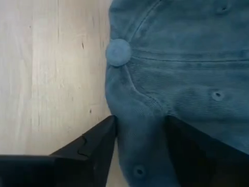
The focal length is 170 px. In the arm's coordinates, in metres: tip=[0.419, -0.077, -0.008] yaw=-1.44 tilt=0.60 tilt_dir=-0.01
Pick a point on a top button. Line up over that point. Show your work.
Top button: at (119, 52)
Going straight down, the gripper lands at: (140, 124)
Error right in the image: about -0.014 m
Error up in the image: about 0.045 m
Image right, in the arm's axes = (cos(yaw), sin(yaw)) = (cos(-1.44), sin(-1.44)) = (0.130, -0.991)
Image up, in the arm's axes = (-sin(yaw), cos(yaw)) = (0.991, 0.130)
Move = error right * image right + error up * image up = -0.014 * (0.130, -0.991) + 0.045 * (0.991, 0.130) = (0.043, 0.020) m
Goal = tip + move = (0.419, -0.077) + (0.043, 0.020) = (0.462, -0.057) m
Length of the move = sqrt(0.043^2 + 0.020^2) = 0.047 m
Lined up before the move (within 0.02 m)? 0.047 >= 0.02, so no
